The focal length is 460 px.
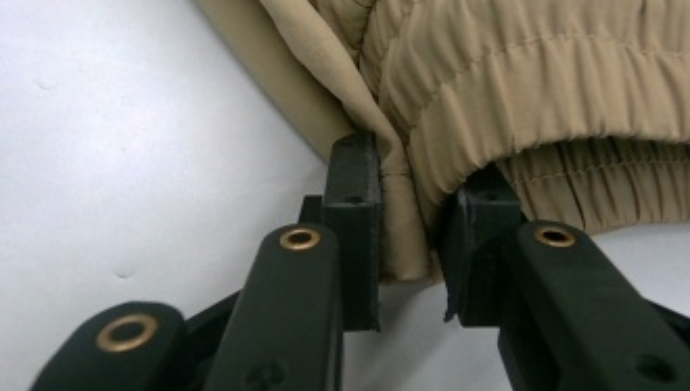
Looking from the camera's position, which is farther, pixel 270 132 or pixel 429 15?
pixel 270 132

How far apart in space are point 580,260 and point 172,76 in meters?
0.107

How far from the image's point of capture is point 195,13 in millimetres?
130

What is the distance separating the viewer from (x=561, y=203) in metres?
0.134

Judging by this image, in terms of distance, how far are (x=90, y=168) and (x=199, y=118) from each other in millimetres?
27

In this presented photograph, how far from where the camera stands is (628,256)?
147mm

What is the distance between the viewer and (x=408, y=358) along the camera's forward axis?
0.096 metres

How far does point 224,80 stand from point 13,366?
7.8 cm

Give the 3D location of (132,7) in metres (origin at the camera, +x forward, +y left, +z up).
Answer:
(0.133, 0.059, 0.053)

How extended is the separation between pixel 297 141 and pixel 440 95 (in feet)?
0.121

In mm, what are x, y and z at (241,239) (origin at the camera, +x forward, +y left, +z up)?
(104, 23, -10)

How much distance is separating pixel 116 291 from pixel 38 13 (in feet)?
0.273

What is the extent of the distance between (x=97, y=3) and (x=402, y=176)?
10.1cm

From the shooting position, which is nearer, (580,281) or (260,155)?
(580,281)

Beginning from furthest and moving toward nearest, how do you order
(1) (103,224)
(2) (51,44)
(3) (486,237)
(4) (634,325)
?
(2) (51,44) > (1) (103,224) > (3) (486,237) > (4) (634,325)

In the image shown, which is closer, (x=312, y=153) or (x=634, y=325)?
(x=634, y=325)

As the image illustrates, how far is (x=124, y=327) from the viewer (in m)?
0.060

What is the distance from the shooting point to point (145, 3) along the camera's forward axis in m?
0.134

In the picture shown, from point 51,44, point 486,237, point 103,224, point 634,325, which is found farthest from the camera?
point 51,44

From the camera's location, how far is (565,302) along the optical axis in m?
0.058

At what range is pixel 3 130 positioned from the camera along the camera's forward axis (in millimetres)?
111

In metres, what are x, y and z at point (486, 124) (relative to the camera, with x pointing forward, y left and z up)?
(0.086, -0.027, 0.014)

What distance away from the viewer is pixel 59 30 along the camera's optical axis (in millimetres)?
126
